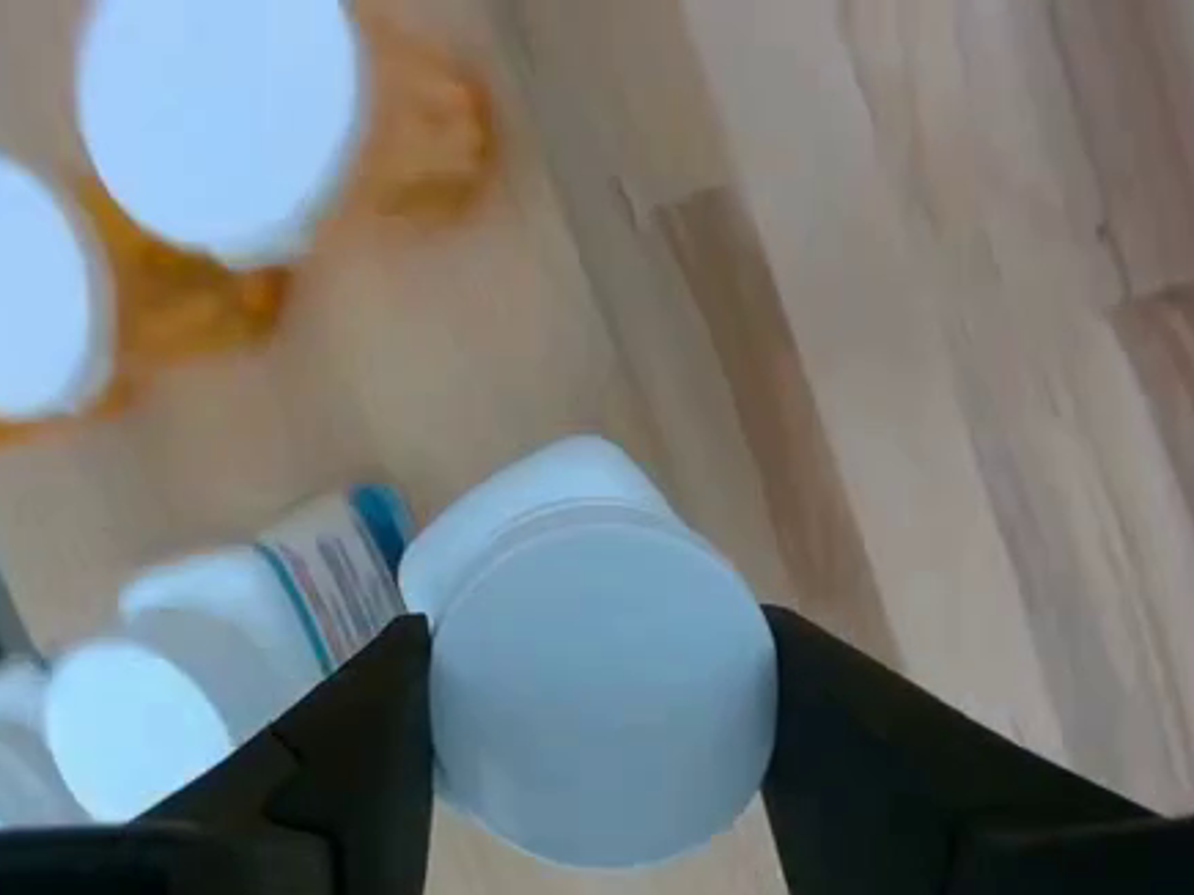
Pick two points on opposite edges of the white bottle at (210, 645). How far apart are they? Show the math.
Physical size ≈ 8.6 cm
Edges: (56, 763), (399, 501)
Apparent size = √((399 − 56)² + (763 − 501)²) = 432 px
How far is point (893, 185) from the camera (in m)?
0.290
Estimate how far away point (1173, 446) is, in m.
0.283
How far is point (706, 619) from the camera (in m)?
0.092
